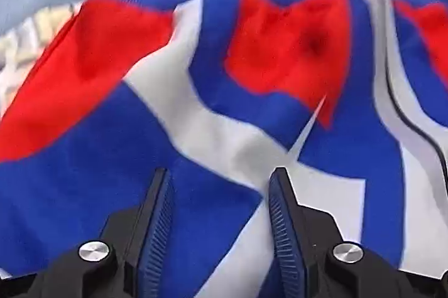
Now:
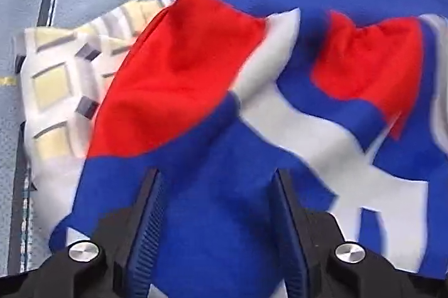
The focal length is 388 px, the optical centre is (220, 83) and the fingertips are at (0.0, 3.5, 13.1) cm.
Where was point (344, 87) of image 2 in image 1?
[262, 74]
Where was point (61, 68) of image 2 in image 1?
out of view
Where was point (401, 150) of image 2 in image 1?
[335, 139]
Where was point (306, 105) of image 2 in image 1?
[219, 98]
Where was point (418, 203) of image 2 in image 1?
[357, 202]
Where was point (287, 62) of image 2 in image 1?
[194, 54]
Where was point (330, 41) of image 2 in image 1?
[242, 26]
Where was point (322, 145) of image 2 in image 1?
[238, 143]
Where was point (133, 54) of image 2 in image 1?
[40, 64]
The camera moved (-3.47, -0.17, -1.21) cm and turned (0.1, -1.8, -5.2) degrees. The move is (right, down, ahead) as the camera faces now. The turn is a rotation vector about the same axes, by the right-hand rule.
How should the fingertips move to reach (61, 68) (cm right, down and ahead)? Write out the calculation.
Same point in image 1: out of view, so can't triangulate
Estimated depth: about 14.7 cm
Right of the camera: about -6.4 cm
Down from the camera: about -0.6 cm
From the fingertips = (right, down, depth) - fingertips = (-6.4, -0.6, 14.7) - (0.0, 3.5, 13.1) = (-6.4, -4.1, 1.6) cm
Would the fingertips close on that exact spot? no
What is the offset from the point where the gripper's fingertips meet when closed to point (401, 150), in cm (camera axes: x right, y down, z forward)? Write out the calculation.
Same point in image 1: (335, 139)
Lens distortion: too large to triangulate
Estimated depth: about 15.2 cm
Right of the camera: about 7.8 cm
Down from the camera: about 2.9 cm
From the fingertips = (right, down, depth) - fingertips = (7.8, 2.9, 15.2) - (0.0, 3.5, 13.1) = (7.8, -0.6, 2.1) cm
Would the fingertips close on that exact spot? no
